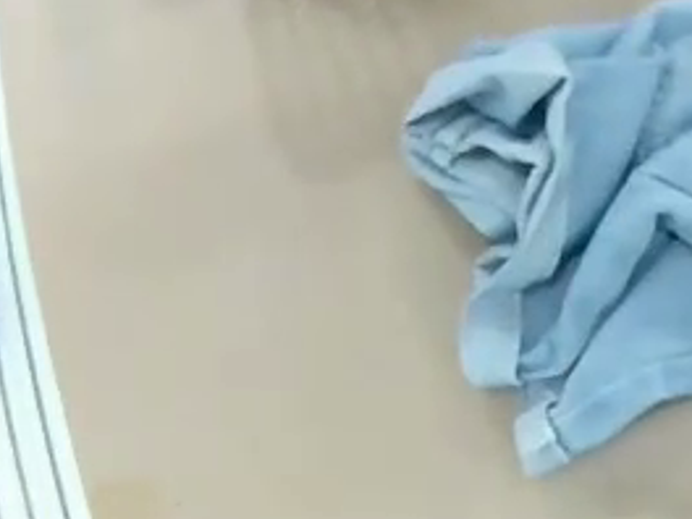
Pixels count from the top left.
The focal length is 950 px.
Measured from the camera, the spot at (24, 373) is 27.1 in away.
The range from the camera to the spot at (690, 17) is 16.6 in.
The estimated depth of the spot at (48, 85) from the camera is 23.0 in.
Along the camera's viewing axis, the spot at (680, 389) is 14.9 in out.
